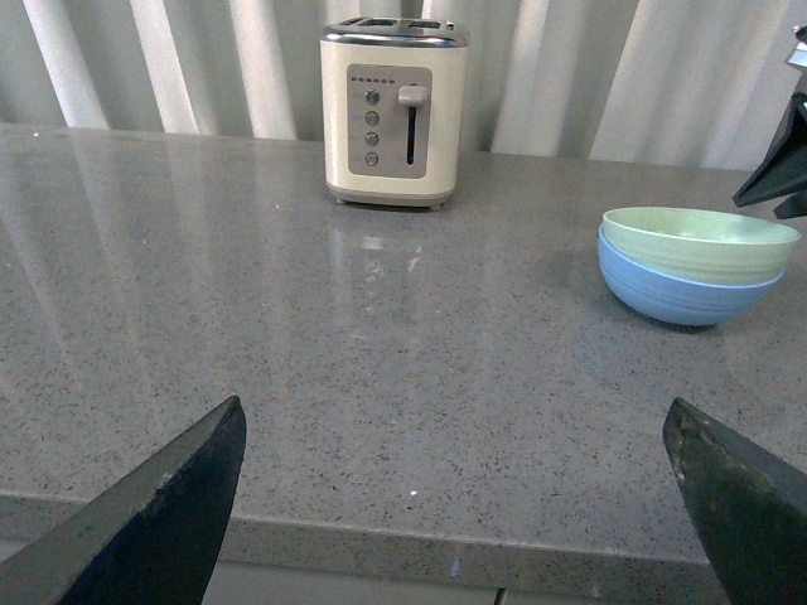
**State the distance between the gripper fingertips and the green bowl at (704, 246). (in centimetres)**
30.8cm

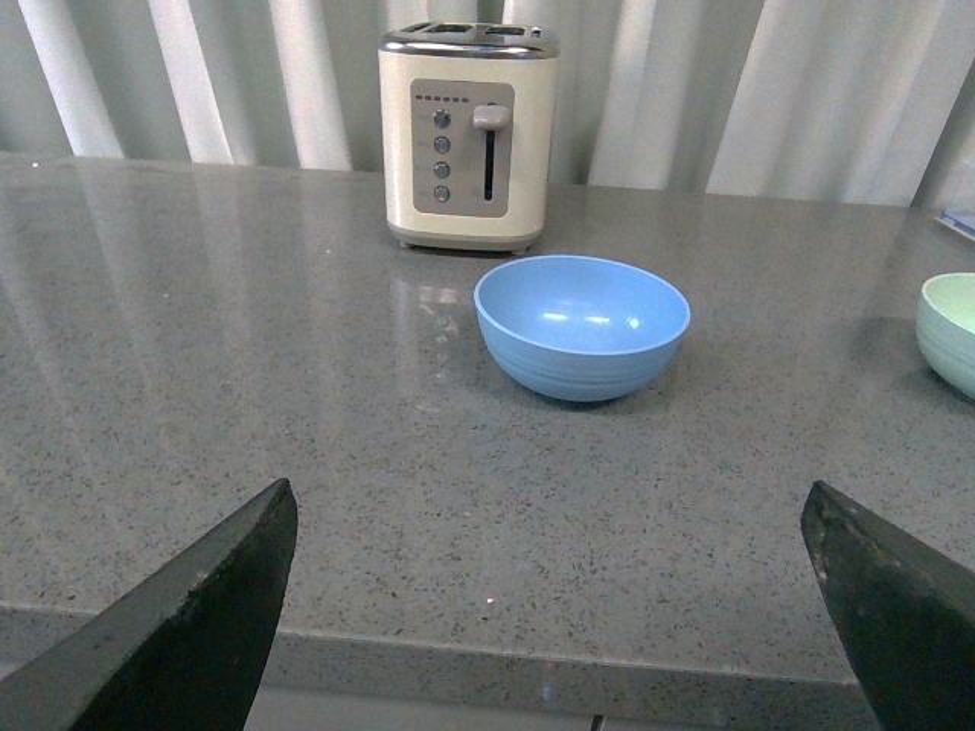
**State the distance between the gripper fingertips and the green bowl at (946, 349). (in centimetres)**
40.6cm

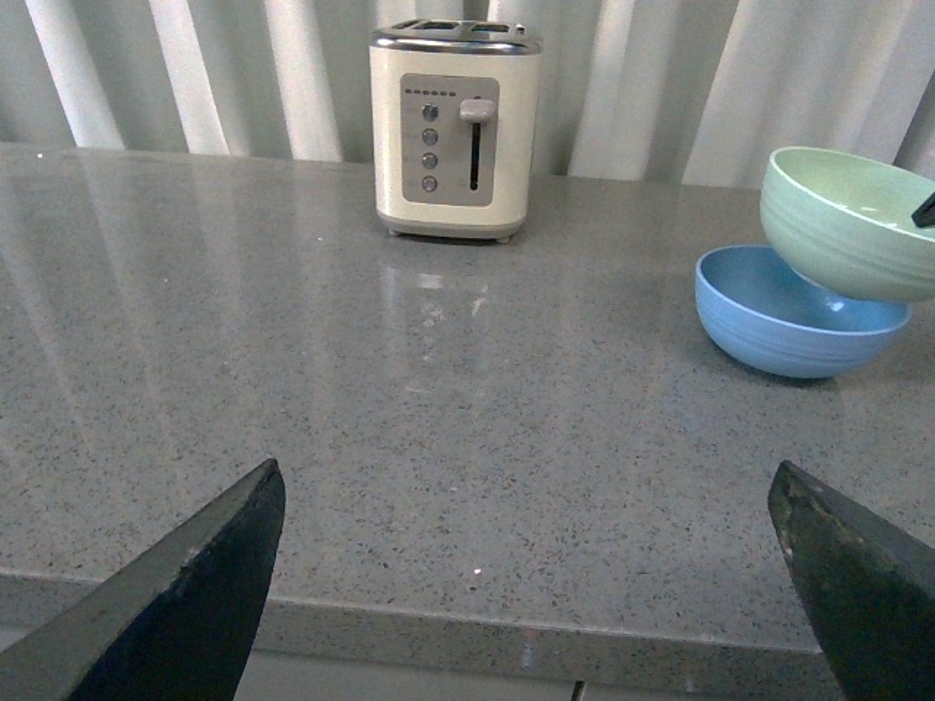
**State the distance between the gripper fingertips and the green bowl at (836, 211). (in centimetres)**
31.7cm

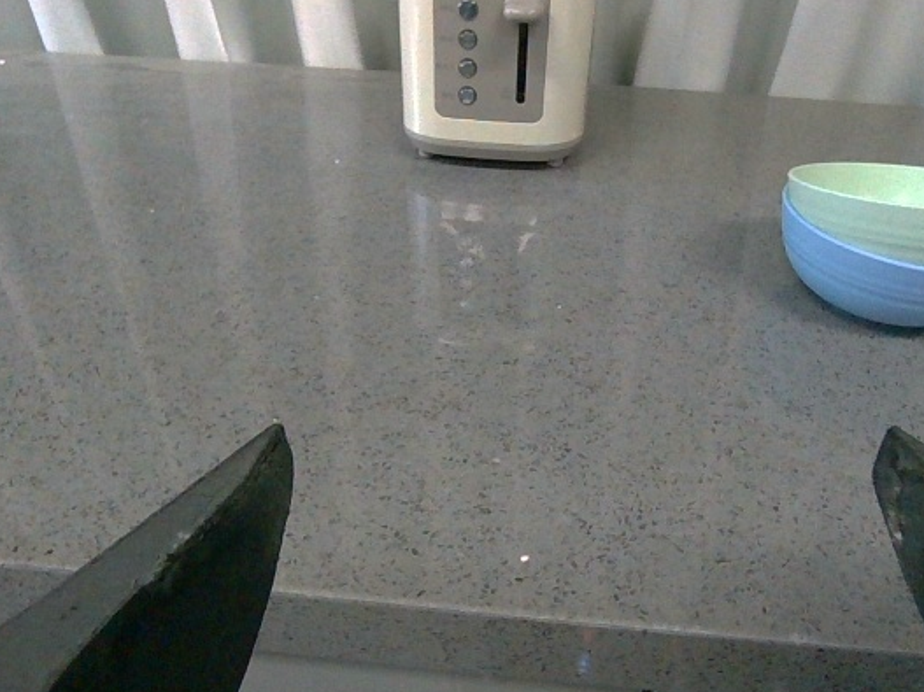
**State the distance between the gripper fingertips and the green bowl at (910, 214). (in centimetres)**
30.7cm

